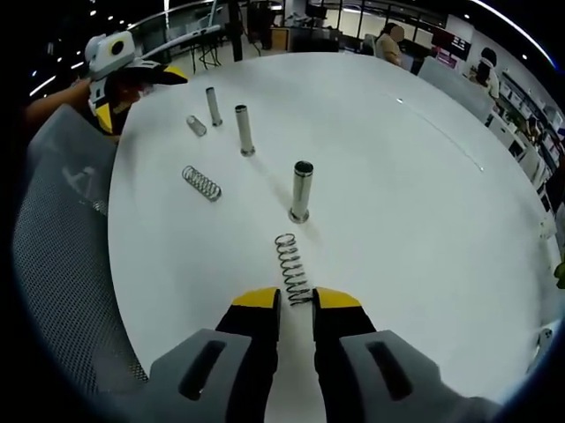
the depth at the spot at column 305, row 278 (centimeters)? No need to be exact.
It's about 13 cm away.
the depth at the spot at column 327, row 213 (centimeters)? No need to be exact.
It's about 16 cm away.
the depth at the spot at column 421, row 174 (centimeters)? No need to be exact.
It's about 19 cm away.
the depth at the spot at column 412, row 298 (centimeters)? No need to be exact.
It's about 11 cm away.
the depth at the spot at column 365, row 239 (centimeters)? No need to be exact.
It's about 14 cm away.
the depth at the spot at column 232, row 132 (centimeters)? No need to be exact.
It's about 23 cm away.
